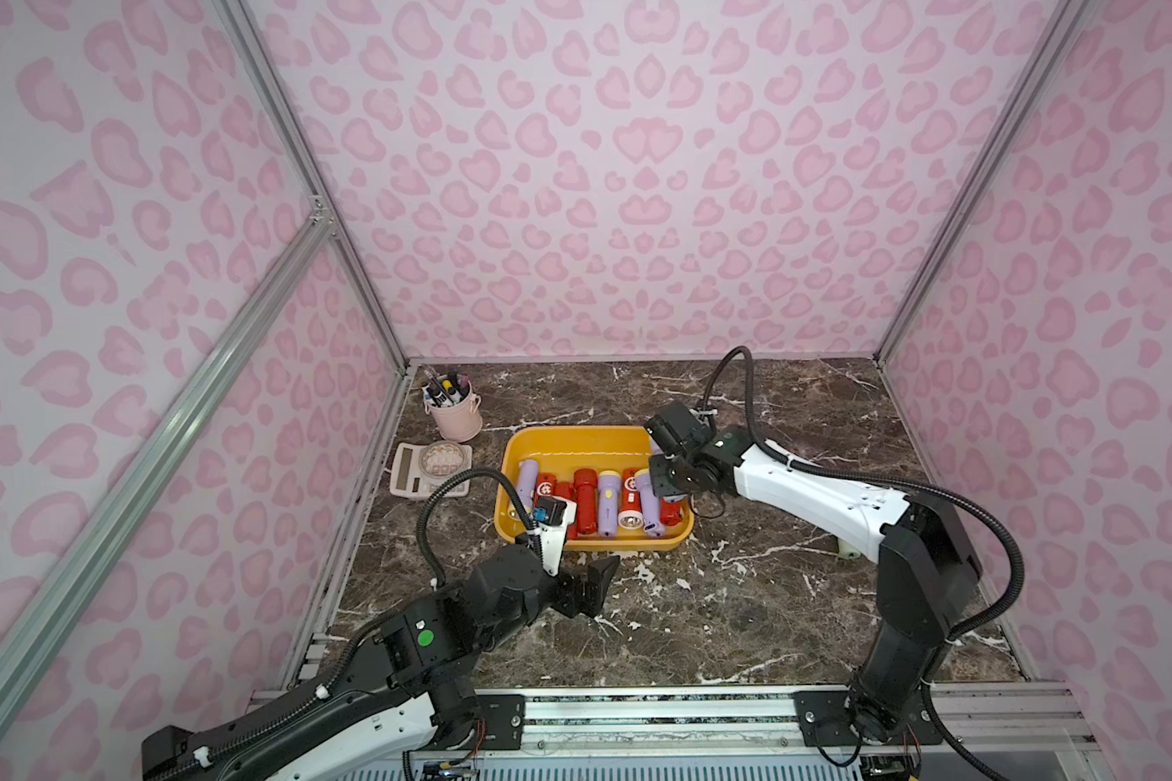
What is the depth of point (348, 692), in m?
0.477
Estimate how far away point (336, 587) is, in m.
0.904
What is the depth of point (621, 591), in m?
0.876
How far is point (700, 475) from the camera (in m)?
0.627
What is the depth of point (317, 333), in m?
0.959
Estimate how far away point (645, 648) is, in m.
0.819
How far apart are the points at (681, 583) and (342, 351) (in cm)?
81.4
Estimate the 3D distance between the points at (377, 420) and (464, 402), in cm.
30.7
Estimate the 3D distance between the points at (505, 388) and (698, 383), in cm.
45.1
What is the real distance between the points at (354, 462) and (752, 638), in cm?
86.8
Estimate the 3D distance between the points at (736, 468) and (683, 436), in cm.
9.8
